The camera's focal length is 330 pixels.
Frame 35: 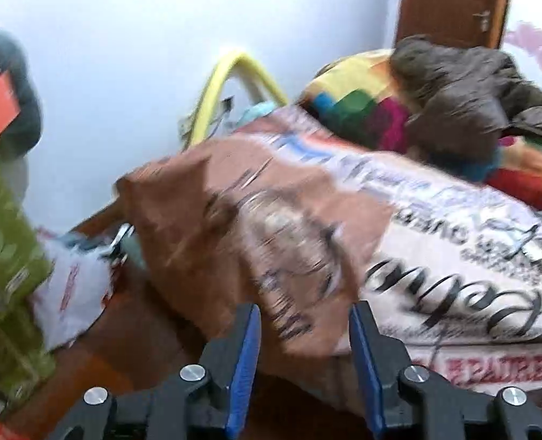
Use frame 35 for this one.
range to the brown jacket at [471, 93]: 54.8 cm.
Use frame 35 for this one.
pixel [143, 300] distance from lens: 92.0 cm.
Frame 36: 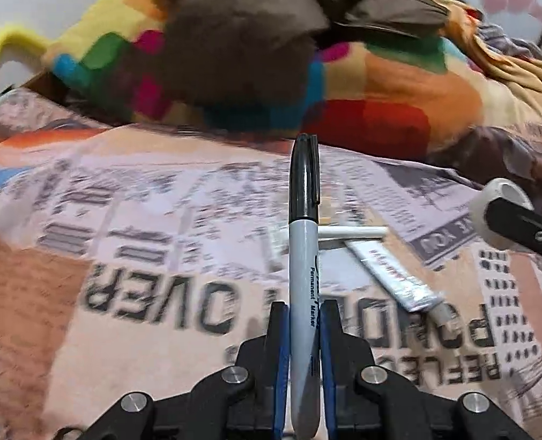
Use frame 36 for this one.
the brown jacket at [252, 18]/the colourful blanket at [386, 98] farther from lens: The colourful blanket.
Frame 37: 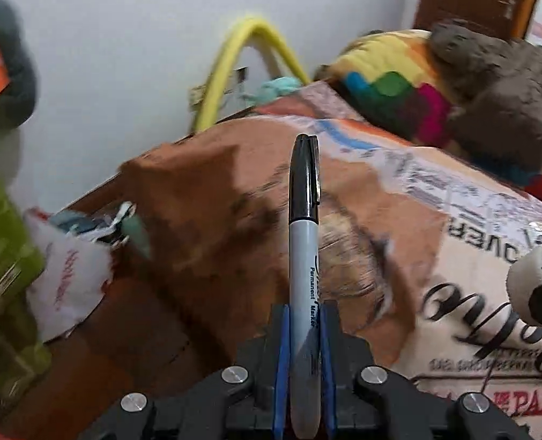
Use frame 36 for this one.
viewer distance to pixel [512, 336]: 21.1 cm.
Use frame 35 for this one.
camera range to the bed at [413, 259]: 40.9 cm.
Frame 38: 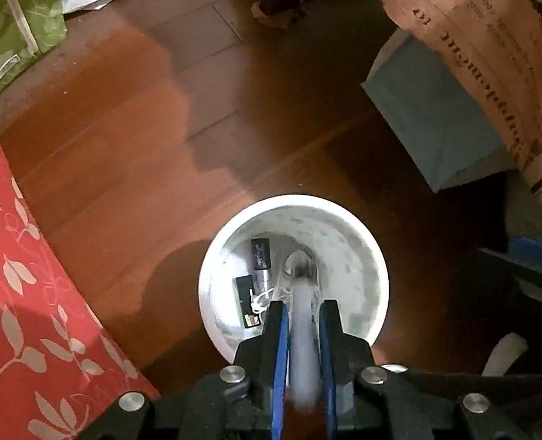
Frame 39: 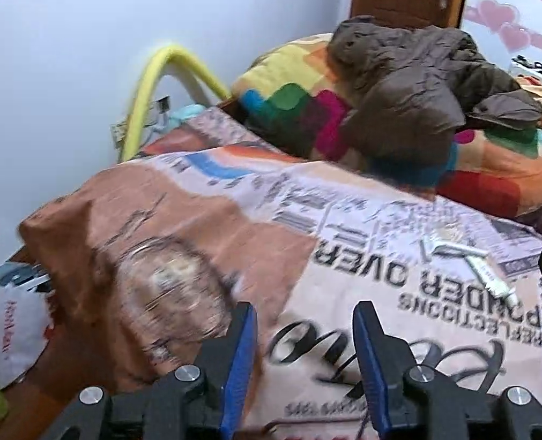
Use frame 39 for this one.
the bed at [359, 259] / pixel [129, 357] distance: 30.9 cm.
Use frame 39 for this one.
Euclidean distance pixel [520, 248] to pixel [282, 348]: 40.5 cm.
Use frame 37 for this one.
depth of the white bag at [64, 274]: 68.8 cm.
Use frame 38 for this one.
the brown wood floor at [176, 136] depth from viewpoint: 49.0 cm.
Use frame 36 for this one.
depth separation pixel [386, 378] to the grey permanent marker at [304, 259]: 5.1 cm.
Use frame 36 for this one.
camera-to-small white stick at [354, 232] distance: 26.6 cm.
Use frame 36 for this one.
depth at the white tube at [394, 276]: 24.2 cm.
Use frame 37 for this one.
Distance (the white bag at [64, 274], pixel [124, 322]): 20.3 cm.
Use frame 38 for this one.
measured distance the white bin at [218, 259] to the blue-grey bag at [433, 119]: 39.7 cm.
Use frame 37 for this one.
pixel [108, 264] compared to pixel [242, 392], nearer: Pixel [242, 392].
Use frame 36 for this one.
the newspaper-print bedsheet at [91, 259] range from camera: 24.0 cm.
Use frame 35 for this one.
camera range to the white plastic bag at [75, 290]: 77.4 cm.
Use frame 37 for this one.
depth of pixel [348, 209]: 41.0 cm.
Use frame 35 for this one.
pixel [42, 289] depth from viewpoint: 72.0 cm.
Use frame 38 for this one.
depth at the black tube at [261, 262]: 45.8 cm.
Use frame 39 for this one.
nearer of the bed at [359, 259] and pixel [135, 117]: The bed at [359, 259].
